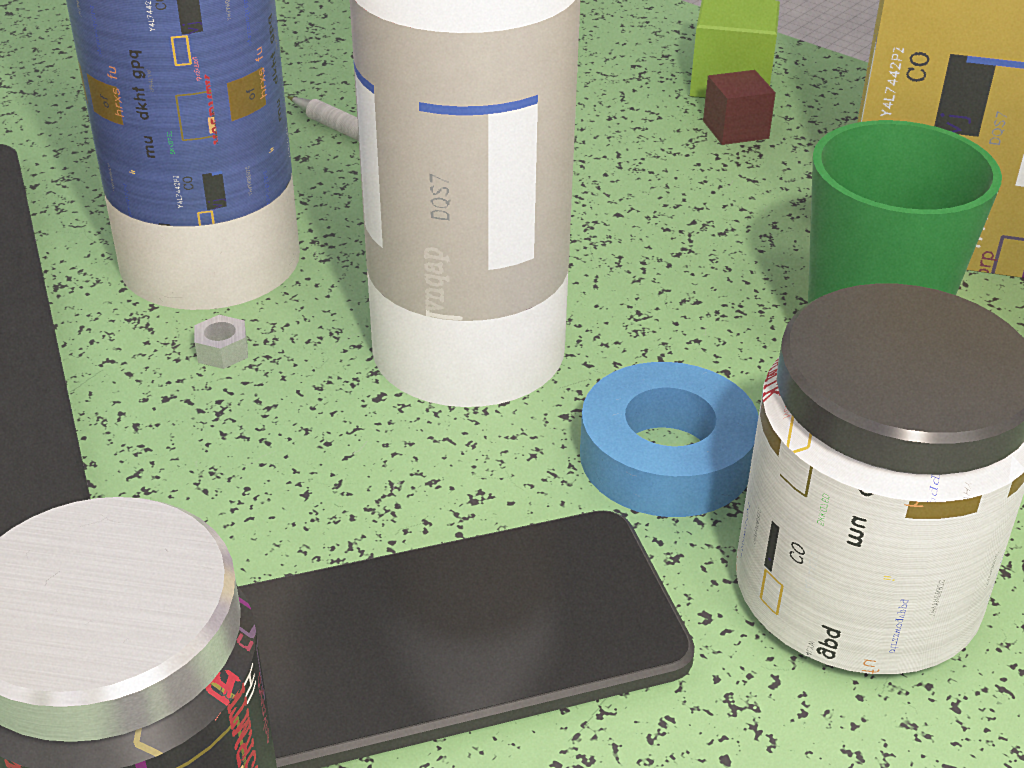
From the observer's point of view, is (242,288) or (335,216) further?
(335,216)

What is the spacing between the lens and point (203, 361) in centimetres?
54.7

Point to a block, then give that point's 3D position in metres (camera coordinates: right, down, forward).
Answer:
[734,40], at (0.110, -0.170, 0.700)

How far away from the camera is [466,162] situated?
46.4cm

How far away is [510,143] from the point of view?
1.521 ft

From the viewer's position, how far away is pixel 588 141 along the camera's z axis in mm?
688

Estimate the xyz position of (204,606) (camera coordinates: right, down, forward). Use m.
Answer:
(-0.064, 0.046, 0.293)

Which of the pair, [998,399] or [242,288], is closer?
[998,399]

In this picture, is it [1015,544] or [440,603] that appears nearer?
[440,603]

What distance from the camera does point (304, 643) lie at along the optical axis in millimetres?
429

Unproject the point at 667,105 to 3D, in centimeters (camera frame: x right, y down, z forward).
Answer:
(7.9, -14.1, 71.7)

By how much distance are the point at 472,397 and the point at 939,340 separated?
0.608 feet

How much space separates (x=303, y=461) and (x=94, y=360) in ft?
0.344

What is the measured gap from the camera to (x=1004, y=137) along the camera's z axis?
0.563 metres

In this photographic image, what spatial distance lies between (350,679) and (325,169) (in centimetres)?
31.2

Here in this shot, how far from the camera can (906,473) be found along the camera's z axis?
382 millimetres

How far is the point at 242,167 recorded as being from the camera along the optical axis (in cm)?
54.5

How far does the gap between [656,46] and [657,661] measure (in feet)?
1.434
